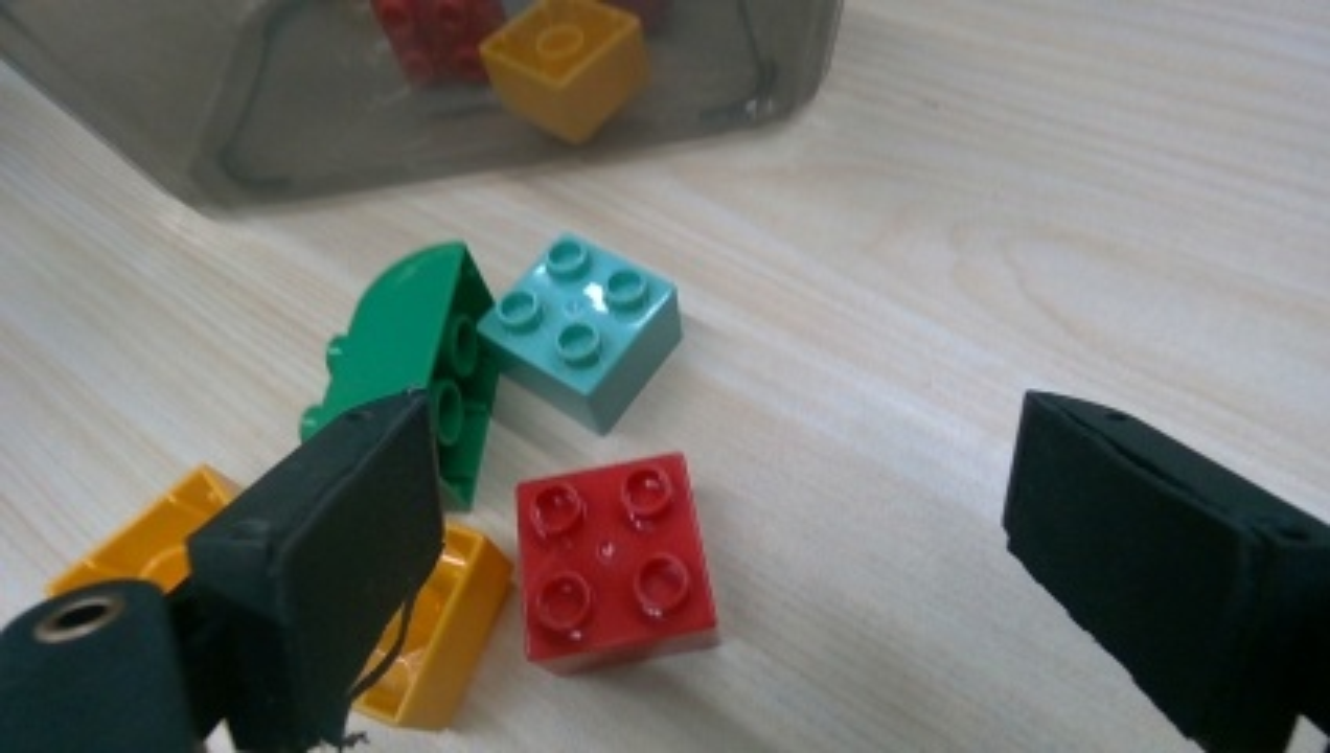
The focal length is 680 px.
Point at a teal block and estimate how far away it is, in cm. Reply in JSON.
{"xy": [578, 331], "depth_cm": 13.9}
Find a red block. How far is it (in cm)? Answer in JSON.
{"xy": [616, 588], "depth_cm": 11.3}
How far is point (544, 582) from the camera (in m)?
0.112
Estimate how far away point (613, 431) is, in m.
0.151
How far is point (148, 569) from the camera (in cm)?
12.2
